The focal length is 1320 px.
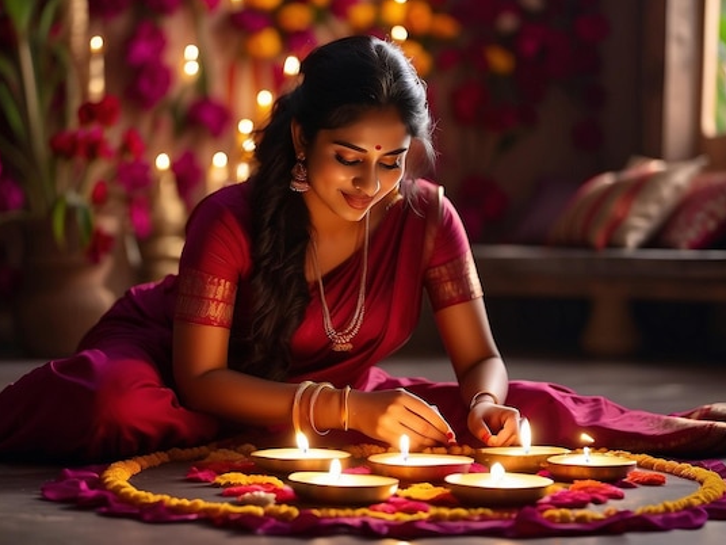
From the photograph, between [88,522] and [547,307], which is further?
[547,307]

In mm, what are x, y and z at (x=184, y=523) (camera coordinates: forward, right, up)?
(2087, -283, -399)

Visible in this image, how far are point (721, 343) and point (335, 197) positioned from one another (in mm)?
3661

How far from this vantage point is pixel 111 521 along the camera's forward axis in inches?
82.6

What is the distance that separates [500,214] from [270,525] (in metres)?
4.60

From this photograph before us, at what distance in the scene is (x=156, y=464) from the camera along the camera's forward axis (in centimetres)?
263

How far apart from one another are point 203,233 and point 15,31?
2.89 meters

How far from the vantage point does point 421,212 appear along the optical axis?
286 centimetres

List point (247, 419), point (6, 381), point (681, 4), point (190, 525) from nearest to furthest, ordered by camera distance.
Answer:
point (190, 525) < point (247, 419) < point (6, 381) < point (681, 4)

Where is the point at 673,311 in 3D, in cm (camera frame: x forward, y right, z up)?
(604, 142, -18)

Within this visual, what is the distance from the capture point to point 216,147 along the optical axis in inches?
237

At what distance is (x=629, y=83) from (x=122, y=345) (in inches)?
166

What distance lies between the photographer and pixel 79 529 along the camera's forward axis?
204 centimetres

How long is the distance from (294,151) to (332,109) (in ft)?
0.71

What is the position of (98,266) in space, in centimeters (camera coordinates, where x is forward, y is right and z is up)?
(520, -105, 2)

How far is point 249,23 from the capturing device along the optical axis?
19.6 feet

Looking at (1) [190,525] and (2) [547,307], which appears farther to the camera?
(2) [547,307]

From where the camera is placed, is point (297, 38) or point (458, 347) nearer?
point (458, 347)

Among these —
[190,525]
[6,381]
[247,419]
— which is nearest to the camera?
[190,525]

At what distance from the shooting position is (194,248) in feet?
8.74

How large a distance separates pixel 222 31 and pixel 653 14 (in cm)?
201

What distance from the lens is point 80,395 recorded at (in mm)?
2618

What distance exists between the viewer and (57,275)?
514 cm
